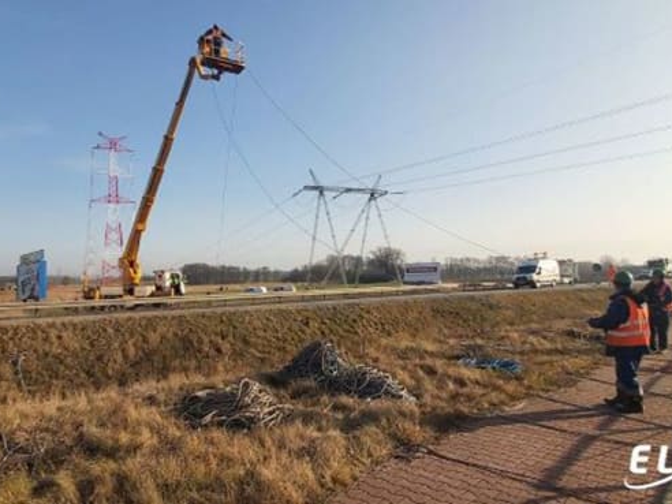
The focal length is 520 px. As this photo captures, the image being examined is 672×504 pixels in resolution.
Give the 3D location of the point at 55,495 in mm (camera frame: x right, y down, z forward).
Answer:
(-2546, 2211, 4401)

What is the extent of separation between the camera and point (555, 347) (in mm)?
13651

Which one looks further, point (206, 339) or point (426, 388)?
point (206, 339)

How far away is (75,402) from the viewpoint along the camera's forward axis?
30.5 ft

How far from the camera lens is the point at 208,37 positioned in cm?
2494

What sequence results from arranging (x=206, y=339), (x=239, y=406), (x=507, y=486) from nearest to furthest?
(x=507, y=486) → (x=239, y=406) → (x=206, y=339)

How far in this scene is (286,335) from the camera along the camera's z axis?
1877 centimetres

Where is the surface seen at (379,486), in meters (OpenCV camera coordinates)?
(0.36, 2.06, 4.60)

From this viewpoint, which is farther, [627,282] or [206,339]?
[206,339]

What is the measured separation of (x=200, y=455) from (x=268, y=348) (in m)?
12.6

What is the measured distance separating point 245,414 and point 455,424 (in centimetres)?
260

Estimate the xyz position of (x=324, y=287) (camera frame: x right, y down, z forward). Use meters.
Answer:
(-1.32, 3.54, 51.44)

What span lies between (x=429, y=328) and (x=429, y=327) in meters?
0.20

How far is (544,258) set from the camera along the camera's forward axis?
49.6 metres

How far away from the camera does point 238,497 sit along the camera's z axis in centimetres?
429

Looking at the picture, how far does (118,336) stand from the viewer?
15.6 meters

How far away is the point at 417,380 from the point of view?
914 cm

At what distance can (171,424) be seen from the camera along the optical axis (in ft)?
21.4

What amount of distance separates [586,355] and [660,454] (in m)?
7.04

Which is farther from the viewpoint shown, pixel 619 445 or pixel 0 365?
pixel 0 365

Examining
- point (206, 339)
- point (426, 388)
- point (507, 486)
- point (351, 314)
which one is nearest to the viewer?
point (507, 486)

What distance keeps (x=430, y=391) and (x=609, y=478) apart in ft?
11.3

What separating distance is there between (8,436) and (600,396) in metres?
8.14
